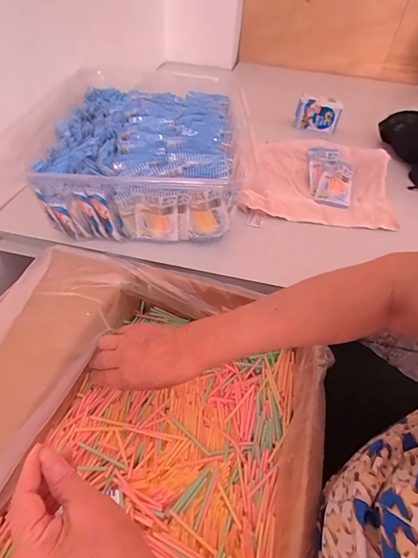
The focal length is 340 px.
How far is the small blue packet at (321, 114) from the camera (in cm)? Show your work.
Edges: (295, 110), (340, 116)
Real span ≈ 11.7 cm
Apparent span = √((340 - 295)² + (116 - 110)²) = 45 px
Depth = focal length · real span / apparent span = 340 · 11.7 / 45 = 88.4 cm
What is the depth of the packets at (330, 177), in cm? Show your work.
Edges: (330, 147), (330, 206)
Real span ≈ 11.9 cm
Apparent span = 206 - 147 = 59 px
Depth = focal length · real span / apparent span = 340 · 11.9 / 59 = 68.6 cm
